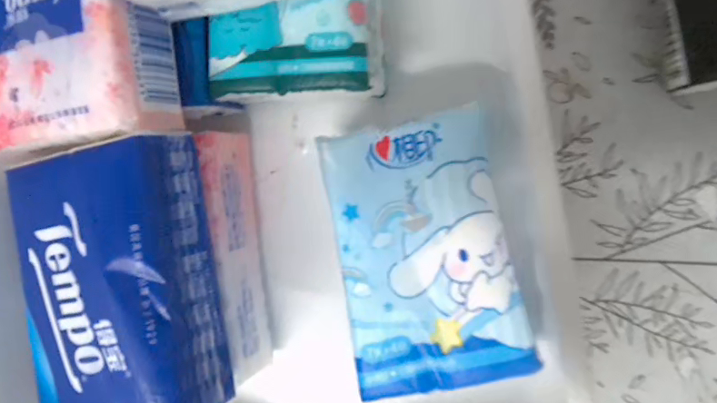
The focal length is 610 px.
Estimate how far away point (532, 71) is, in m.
0.134
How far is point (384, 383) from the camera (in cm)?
17.4
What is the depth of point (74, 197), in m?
0.165
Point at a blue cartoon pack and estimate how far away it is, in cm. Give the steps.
Position in the image: (429, 279)
Edge pixels: (344, 275), (504, 238)
Apparent size = √((504 - 344)² + (275 - 238)²) = 164 px
Physical size ≈ 4.6 cm
Distance = focal length · physical size / apparent size = 610 · 4.6 / 164 = 17.1 cm
